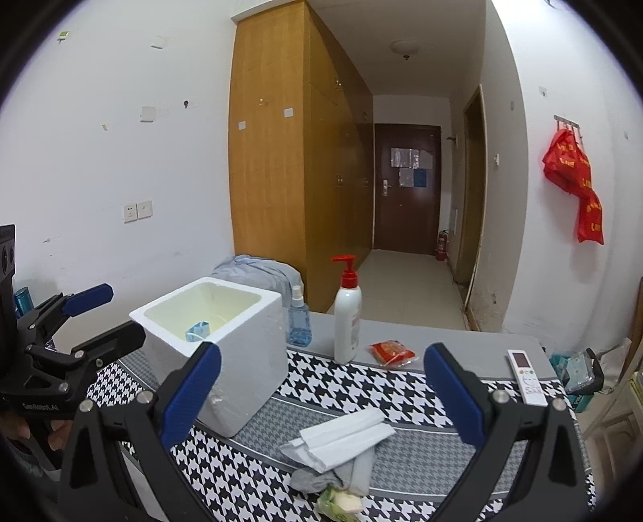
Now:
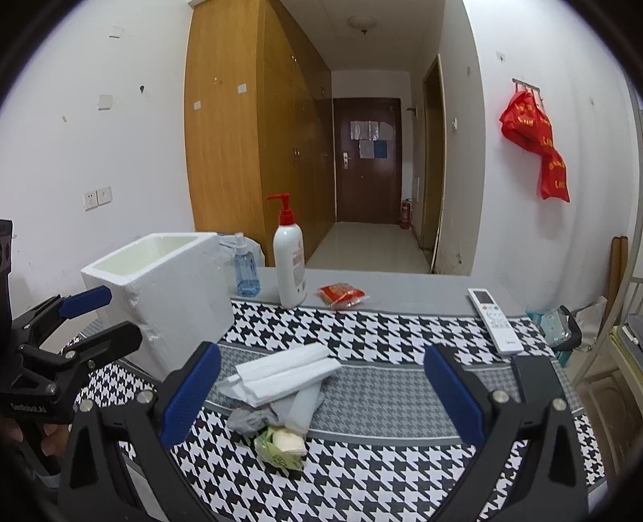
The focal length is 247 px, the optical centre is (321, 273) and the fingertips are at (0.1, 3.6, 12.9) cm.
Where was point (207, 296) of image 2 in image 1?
[268, 355]
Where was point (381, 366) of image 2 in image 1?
[427, 429]
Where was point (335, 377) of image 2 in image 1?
[386, 439]
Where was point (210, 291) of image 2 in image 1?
[271, 350]
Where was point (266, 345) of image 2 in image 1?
[321, 402]
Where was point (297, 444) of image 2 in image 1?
[357, 504]
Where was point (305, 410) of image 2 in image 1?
[364, 475]
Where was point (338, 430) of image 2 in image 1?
[386, 488]
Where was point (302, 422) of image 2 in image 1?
[363, 487]
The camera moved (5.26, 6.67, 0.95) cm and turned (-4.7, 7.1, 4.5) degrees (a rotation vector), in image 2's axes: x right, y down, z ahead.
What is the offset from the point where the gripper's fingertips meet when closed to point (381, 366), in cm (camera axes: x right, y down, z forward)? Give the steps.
Match in image 1: (427, 429)
Lens distortion: too large to triangulate
Depth ~ 30.5 cm
Right of the camera ~ 8.0 cm
Down from the camera ~ 12.3 cm
Offset = (right, down, depth) - fingertips = (8.0, 12.3, 30.5) - (0.1, 3.6, 12.9) = (7.9, 8.7, 17.6) cm
Between the fingers? no
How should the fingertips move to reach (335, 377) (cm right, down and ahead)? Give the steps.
Match in image 1: (386, 439)
Lens distortion: too large to triangulate
Depth ~ 29.4 cm
Right of the camera ~ 1.8 cm
Down from the camera ~ 13.2 cm
Offset = (right, down, depth) - fingertips = (1.8, 13.2, 29.4) - (0.1, 3.6, 12.9) = (1.7, 9.6, 16.5) cm
Between the fingers? no
